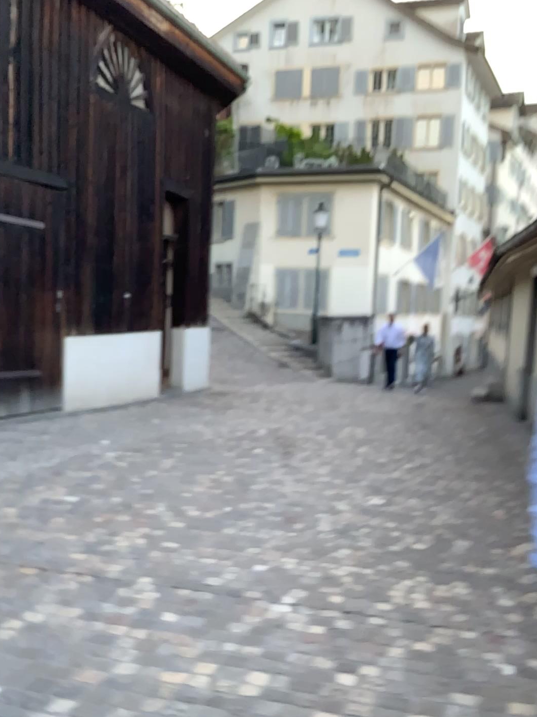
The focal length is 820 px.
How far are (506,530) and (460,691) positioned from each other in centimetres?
215

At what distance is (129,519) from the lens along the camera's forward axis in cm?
477

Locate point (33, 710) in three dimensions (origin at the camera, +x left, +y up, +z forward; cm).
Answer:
(74, -111, 254)

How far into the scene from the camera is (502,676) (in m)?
2.91

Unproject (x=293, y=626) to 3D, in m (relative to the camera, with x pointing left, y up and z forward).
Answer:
(-0.10, -1.08, 3.27)

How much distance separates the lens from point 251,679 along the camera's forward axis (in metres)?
2.80

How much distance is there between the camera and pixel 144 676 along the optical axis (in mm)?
2807

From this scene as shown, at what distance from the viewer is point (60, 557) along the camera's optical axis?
4.02m

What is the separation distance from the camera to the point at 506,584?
3.87 m

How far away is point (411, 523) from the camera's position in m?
4.88

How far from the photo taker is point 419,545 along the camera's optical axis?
4426 millimetres

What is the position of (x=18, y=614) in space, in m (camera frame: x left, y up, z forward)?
(1.02, -1.04, 3.28)

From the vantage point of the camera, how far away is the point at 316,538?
4.51 metres
